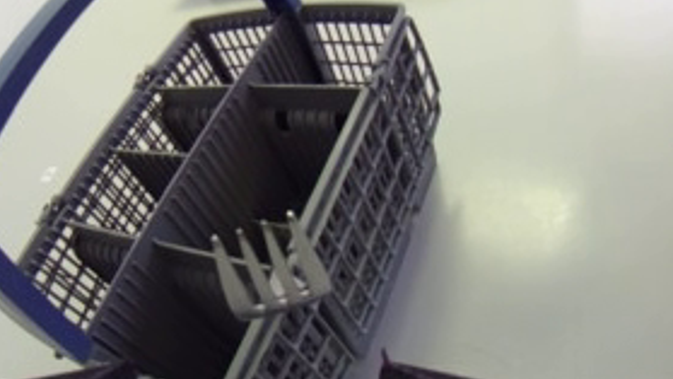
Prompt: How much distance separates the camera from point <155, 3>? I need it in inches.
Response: 26.1

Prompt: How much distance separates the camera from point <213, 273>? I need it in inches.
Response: 8.8

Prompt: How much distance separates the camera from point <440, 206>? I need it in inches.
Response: 13.3

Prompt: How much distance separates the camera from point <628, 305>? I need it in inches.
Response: 10.3

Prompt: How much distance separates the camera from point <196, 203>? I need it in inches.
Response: 9.9

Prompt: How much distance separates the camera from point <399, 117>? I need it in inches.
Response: 10.8

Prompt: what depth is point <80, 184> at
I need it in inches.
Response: 10.7

